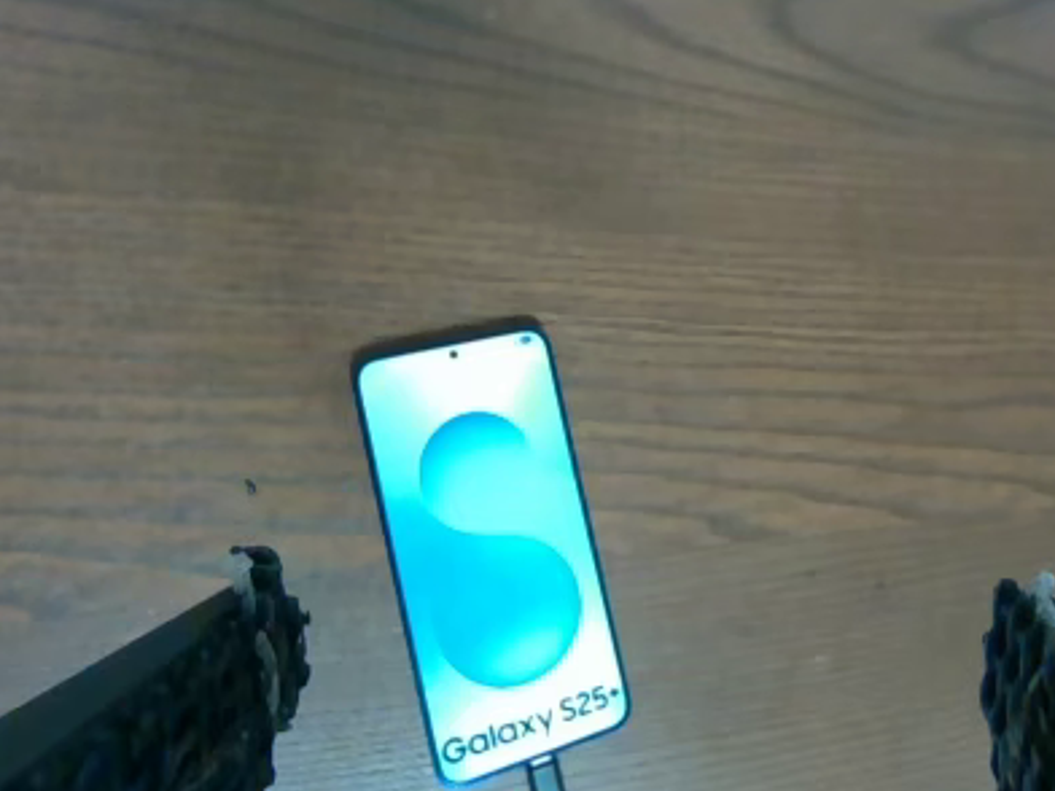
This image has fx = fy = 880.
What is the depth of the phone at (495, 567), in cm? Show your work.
Physical size ≈ 16.1 cm
Edge pixels: (443, 331), (537, 757)
Size in the image = sqrt((537 - 443)^2 + (757 - 331)^2) = 436 px
Distance = focal length * physical size / size in the image = 880 * 16.1 / 436 = 32.5 cm
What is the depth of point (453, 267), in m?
0.343
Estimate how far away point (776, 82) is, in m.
0.413
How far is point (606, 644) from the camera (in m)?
0.333
